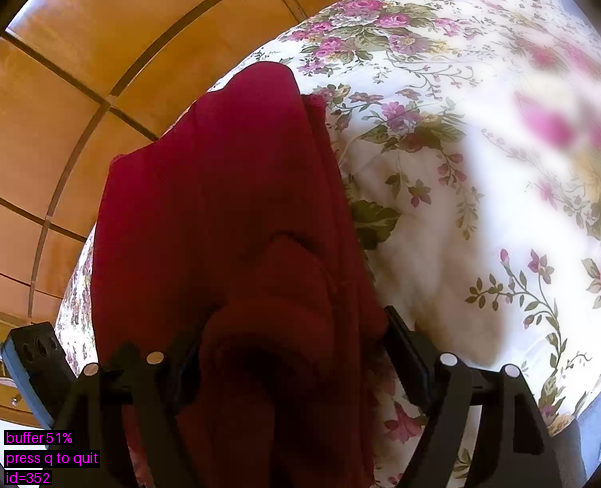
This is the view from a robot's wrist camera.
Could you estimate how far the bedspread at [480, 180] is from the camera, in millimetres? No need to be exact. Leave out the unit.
109
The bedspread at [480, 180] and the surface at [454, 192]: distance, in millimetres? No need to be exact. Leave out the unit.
20
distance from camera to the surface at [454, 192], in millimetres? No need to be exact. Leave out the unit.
116
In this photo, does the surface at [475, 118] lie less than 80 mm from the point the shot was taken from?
no
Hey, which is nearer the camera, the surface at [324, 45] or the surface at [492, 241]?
surface at [492, 241]
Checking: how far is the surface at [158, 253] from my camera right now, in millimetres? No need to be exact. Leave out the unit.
124
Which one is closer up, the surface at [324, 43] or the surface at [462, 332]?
surface at [462, 332]
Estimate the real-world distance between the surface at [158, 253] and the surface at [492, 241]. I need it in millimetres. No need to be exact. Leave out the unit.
182
